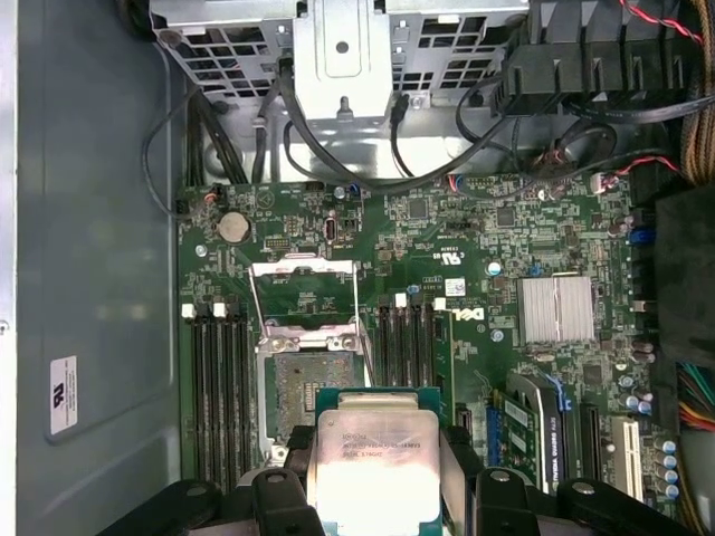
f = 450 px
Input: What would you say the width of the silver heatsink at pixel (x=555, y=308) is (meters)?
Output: 0.047 meters
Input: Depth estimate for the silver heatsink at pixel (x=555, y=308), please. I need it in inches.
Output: 11.1 inches
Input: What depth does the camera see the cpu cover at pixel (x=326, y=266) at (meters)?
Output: 0.246 meters
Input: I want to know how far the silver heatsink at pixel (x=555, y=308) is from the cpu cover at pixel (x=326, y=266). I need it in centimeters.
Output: 15.0 centimeters
